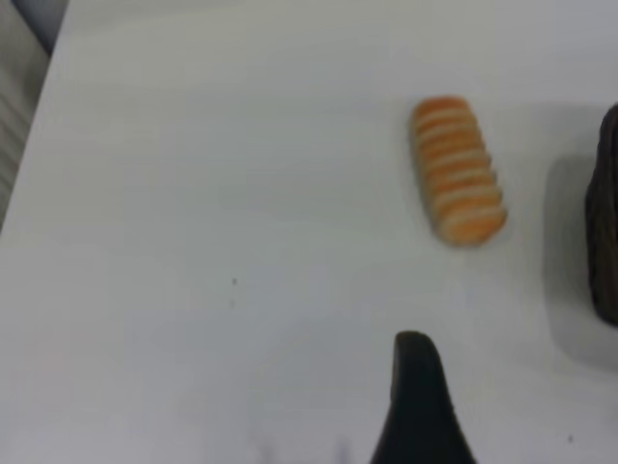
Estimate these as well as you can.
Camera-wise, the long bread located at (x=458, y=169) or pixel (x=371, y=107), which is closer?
The long bread located at (x=458, y=169).
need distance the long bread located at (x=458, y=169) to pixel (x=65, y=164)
363 millimeters.
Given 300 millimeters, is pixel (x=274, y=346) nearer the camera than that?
No.
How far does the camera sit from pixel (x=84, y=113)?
586 millimeters.
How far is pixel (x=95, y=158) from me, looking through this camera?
566 millimeters.
